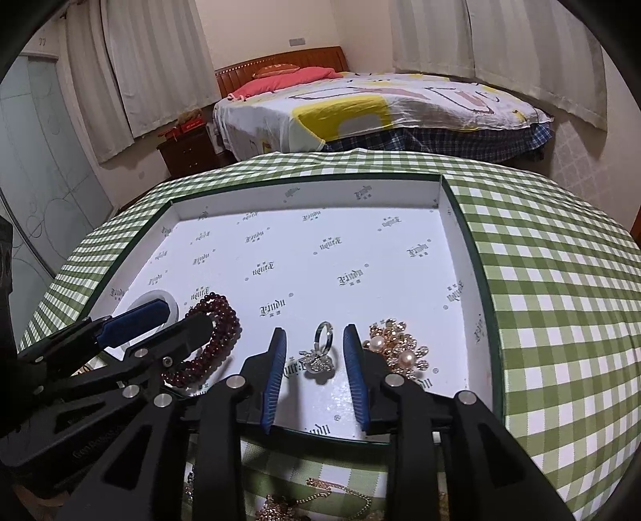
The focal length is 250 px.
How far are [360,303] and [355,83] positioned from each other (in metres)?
1.07

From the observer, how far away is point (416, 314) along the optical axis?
14.4 centimetres

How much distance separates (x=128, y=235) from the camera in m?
0.34

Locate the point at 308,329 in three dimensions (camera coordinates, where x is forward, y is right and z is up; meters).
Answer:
(0.154, -0.003, -0.035)

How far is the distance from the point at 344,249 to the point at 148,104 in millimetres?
2455

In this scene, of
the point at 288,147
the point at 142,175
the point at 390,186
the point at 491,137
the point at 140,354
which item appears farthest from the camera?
the point at 142,175

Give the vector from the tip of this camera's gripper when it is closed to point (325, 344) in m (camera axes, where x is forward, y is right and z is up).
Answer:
(0.001, 0.006, -0.001)

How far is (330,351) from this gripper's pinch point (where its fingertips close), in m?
0.02

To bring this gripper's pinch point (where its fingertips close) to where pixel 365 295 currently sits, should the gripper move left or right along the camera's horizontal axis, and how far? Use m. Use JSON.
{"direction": "right", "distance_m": 0.034}

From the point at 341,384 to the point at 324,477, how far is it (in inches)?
2.13

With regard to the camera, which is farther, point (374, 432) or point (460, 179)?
point (460, 179)

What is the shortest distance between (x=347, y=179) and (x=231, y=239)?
0.13m

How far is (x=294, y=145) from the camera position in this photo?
0.44m

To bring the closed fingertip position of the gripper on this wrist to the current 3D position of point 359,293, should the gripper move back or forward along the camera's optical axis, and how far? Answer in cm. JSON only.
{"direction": "forward", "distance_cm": 3.6}

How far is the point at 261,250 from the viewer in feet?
0.71

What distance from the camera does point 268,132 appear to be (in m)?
0.54

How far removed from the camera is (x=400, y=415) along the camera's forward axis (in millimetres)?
60

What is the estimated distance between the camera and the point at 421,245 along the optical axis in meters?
0.18

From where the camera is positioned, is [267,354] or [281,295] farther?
[281,295]

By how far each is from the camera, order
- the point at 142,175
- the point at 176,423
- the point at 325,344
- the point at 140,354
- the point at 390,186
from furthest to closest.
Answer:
the point at 142,175, the point at 390,186, the point at 325,344, the point at 140,354, the point at 176,423

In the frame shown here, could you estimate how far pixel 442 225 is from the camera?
194 mm

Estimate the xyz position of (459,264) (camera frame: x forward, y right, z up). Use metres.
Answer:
(0.151, 0.103, 0.007)

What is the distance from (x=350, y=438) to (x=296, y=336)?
72 mm

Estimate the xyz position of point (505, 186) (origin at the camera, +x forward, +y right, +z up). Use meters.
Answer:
(0.219, 0.238, 0.108)

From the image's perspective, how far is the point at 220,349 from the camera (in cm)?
14.7

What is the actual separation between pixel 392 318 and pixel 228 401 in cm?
11.2

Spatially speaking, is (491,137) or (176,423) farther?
(491,137)
